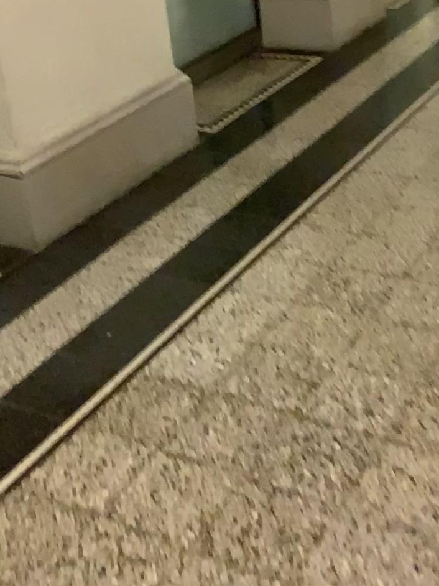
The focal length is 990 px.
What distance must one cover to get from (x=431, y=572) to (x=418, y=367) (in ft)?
1.89

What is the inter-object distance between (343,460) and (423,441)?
0.16m

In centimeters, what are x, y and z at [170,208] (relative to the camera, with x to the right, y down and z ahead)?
(-15, -26, 299)

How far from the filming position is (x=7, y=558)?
5.95 ft

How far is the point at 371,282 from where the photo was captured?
2485 mm

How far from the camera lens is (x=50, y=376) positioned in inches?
89.7

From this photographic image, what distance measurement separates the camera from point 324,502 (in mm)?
1844

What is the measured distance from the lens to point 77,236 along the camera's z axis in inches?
115

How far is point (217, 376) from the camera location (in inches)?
87.1

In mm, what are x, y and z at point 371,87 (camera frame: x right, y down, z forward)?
(582, -784, 3721)

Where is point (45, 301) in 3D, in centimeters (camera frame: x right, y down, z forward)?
(-45, 2, 258)

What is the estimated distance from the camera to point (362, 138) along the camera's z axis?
129 inches

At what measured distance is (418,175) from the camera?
2986 mm

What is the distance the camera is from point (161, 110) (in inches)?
131
